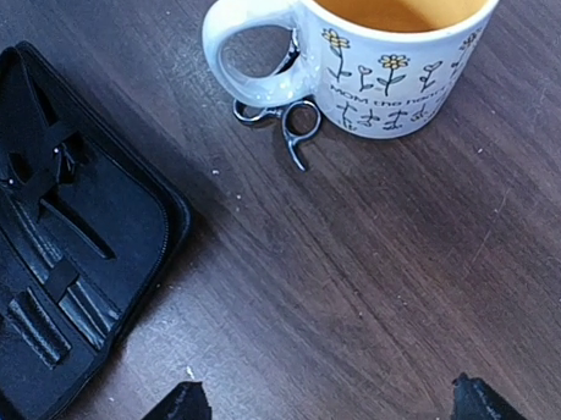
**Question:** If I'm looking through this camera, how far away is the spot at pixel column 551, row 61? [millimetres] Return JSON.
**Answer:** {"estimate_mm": 226}

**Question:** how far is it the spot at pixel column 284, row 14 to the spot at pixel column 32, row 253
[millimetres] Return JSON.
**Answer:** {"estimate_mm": 236}

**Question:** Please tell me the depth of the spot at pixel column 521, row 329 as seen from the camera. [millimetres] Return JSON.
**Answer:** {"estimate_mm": 211}

